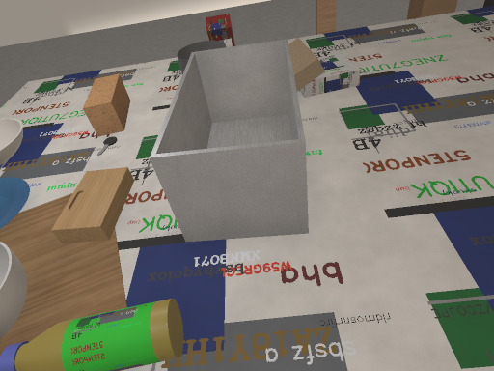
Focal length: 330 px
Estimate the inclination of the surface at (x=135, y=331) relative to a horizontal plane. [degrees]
21°.
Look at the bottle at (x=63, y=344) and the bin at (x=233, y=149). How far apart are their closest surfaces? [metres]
0.092 m.
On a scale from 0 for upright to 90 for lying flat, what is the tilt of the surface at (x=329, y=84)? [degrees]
0°.
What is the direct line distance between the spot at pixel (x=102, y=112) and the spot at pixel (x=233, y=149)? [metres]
0.392 m.
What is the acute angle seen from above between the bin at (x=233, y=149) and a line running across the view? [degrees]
88°.
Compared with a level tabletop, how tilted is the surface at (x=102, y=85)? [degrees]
0°.
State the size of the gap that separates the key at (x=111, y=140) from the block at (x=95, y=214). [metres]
0.080 m.
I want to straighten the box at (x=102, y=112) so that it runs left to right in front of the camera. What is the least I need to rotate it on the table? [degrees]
80°.
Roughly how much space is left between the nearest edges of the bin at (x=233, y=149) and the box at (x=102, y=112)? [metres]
0.168 m.
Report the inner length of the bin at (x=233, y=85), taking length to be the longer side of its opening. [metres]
0.255 m.
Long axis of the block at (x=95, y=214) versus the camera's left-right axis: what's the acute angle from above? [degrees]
88°.
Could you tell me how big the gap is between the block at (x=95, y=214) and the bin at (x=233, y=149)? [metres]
0.103 m.
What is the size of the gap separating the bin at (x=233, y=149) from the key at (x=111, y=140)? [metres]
0.172 m.
